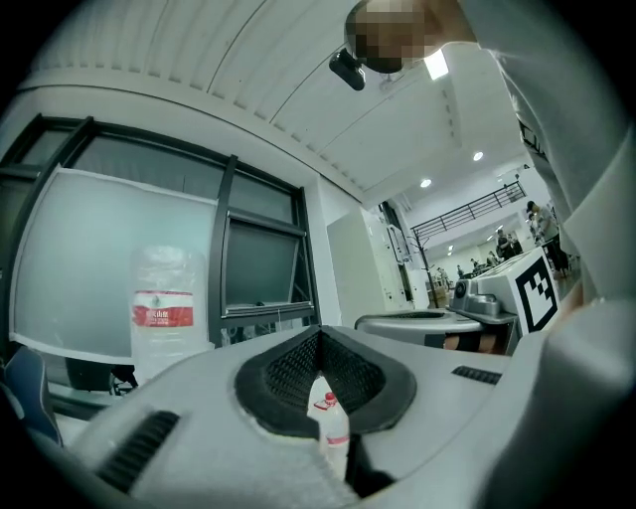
* **closer one (the spot at pixel (452, 234), the spot at pixel (224, 143)):** spot at pixel (224, 143)
* **the spot at pixel (374, 300) depth value (m):** 1.06
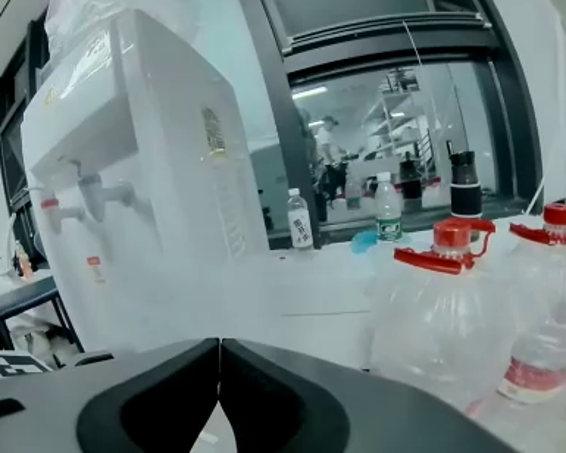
* **closer one (the spot at pixel (203, 112), the spot at pixel (390, 325)):** spot at pixel (203, 112)
* **the spot at pixel (205, 269) depth value (m):** 0.21
